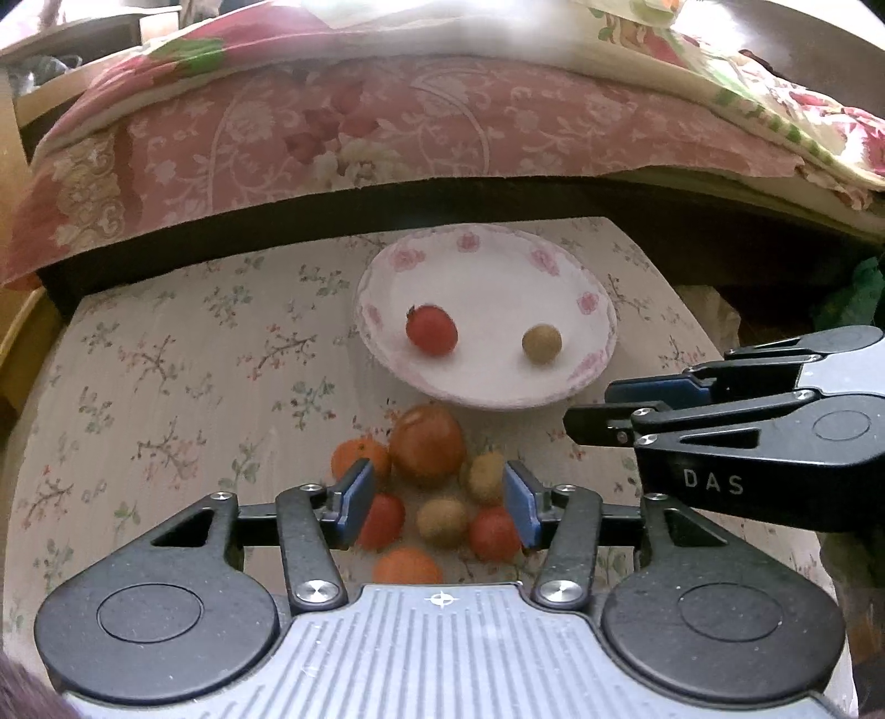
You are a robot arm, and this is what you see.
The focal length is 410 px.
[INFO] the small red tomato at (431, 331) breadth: 3.8 cm.
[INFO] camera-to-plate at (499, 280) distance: 33.0 cm.
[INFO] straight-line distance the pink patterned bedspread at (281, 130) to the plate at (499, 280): 22.6 cm.
